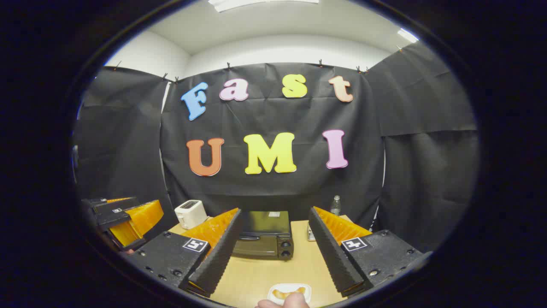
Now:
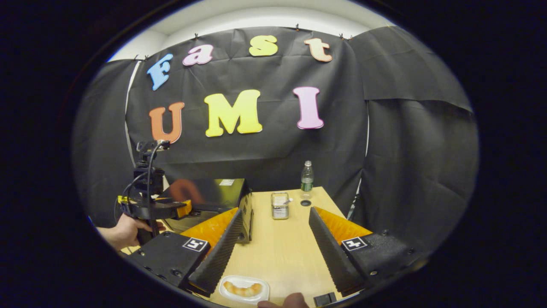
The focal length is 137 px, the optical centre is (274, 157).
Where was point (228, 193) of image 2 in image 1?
[277, 223]
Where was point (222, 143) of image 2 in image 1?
[260, 180]
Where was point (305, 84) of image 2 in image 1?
[332, 126]
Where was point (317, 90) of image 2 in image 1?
[342, 132]
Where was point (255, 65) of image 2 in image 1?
[288, 107]
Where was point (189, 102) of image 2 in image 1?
[228, 138]
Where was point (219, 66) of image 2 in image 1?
[256, 106]
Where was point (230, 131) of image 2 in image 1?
[267, 170]
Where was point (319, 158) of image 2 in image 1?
[343, 191]
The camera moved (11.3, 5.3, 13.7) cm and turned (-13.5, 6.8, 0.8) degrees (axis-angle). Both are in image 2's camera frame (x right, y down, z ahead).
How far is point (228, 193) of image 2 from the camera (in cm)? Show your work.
Same point in image 1: (277, 223)
Lens distortion: too large to triangulate
Estimated depth: about 42.6 cm
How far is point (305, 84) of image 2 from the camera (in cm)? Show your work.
Same point in image 1: (332, 126)
Lens distortion: too large to triangulate
Estimated depth: about 72.9 cm
